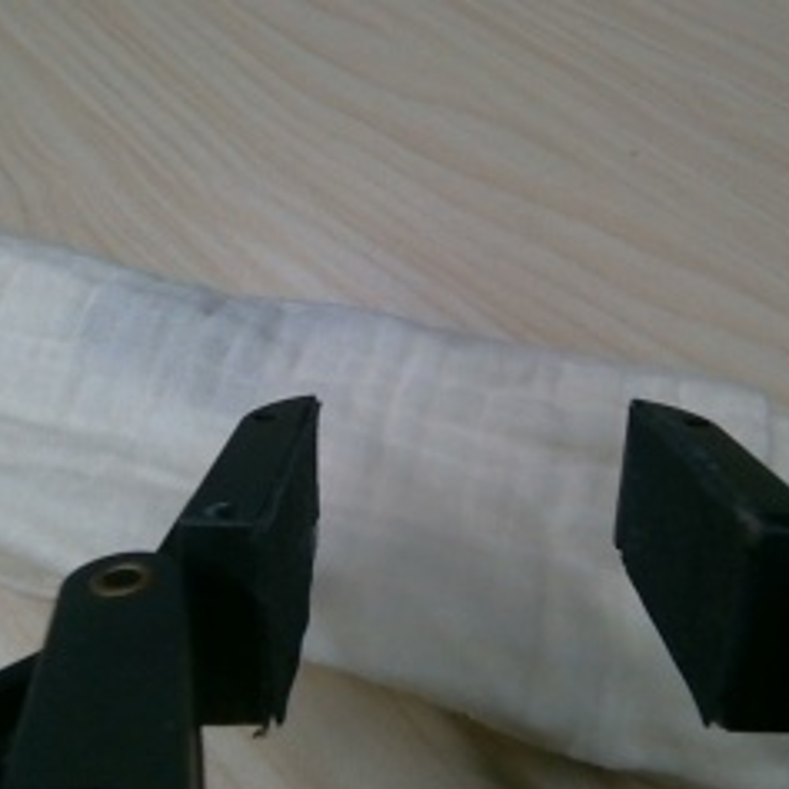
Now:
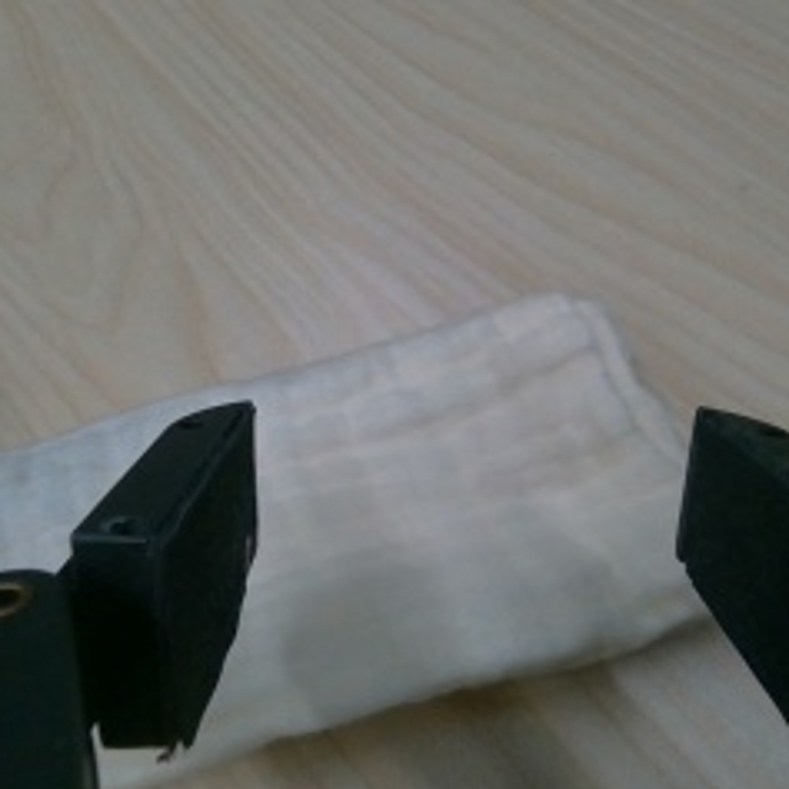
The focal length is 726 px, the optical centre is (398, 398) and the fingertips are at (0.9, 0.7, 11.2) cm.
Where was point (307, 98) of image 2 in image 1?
[199, 85]
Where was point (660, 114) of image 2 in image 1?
[552, 86]
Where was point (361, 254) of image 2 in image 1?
[256, 239]
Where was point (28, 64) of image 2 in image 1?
out of view
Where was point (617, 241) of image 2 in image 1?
[512, 212]
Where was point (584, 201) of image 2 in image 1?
[478, 174]
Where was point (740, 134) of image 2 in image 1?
[630, 102]
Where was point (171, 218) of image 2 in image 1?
[60, 213]
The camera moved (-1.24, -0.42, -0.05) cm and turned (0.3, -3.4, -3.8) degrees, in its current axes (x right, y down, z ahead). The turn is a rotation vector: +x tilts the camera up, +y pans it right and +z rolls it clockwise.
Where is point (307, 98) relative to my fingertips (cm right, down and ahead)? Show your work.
In image 1: (199, 85)
Lens distortion: small
Without the rotation = (199, 85) rotated by (-0.3, 3.4, 3.8) degrees = (266, 83)
Shift in x = 266 - 307 = -41 px
Pixels from centre = 266 - 398 = -132 px
Depth = (focal length · move right - pixels from centre · move ahead) / shift = (726 · (-1.24) - (-132) · (-0.05)) / (-41) = (-900.24 - 6.6) / (-41) = -906.84 / (-41) = 22.1 cm
Right of the camera = (x - centre x) · depth / focal length = (307 - 398) · 22.1 / 726 = -2.8 cm
Down from the camera = (y - centre y) · depth / focal length = (98 - 398) · 22.1 / 726 = -9.1 cm
From the fingertips = (right, down, depth) - fingertips = (-2.8, -9.1, 22.1) - (0.9, 0.7, 11.2) = (-3.7, -9.8, 10.9) cm
Between the fingers? no
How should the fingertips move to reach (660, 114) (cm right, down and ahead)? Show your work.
In image 1: (552, 86)
Lens distortion: small
Without the rotation = (552, 86) rotated by (-0.3, 3.4, 3.8) degrees = (618, 98)
Shift in x = 618 - 660 = -42 px
Pixels from centre = 618 - 398 = 220 px
Depth = (focal length · move right - pixels from centre · move ahead) / shift = (726 · (-1.24) - 220 · (-0.05)) / (-42) = (-900.24 - (-11)) / (-42) = -889.24 / (-42) = 21.2 cm
Right of the camera = (x - centre x) · depth / focal length = (660 - 398) · 21.2 / 726 = 7.7 cm
Down from the camera = (y - centre y) · depth / focal length = (114 - 398) · 21.2 / 726 = -8.3 cm
From the fingertips = (right, down, depth) - fingertips = (7.7, -8.3, 21.2) - (0.9, 0.7, 11.2) = (6.8, -9.0, 10.0) cm
Between the fingers? no
